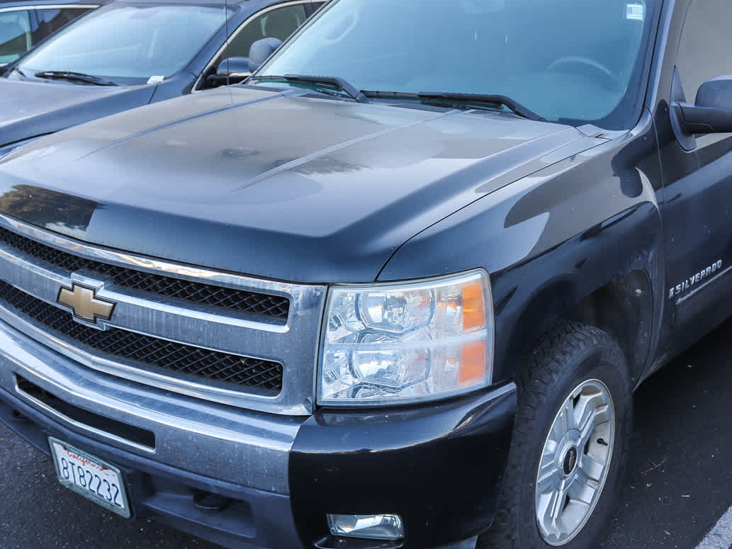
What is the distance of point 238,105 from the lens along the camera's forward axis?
3523mm

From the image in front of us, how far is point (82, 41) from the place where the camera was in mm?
6289

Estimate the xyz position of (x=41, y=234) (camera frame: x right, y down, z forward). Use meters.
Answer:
(-0.92, -0.11, 2.80)

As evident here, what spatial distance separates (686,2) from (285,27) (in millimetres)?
3386

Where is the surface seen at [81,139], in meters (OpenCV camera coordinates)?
(-0.92, -0.43, 3.18)

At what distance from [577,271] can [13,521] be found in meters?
2.08

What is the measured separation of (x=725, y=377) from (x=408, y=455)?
8.98ft

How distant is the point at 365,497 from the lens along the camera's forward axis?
7.71 ft

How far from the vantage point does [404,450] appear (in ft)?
7.57

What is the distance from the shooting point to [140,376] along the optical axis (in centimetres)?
261

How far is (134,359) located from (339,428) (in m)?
0.65

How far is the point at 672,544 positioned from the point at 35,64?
190 inches

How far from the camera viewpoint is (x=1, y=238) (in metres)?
3.08

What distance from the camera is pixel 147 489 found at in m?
2.62

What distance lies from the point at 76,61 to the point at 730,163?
407cm

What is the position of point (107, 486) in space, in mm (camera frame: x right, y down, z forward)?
(-696, 570, 2682)

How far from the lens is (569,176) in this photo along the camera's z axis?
278cm

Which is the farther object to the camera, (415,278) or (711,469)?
(711,469)

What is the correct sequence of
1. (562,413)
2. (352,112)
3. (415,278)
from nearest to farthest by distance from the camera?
(415,278) < (562,413) < (352,112)

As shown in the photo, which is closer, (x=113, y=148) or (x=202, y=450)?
(x=202, y=450)

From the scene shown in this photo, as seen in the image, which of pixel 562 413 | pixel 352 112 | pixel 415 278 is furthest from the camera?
pixel 352 112

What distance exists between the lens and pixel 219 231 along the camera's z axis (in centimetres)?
242

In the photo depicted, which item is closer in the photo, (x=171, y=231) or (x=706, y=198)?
(x=171, y=231)
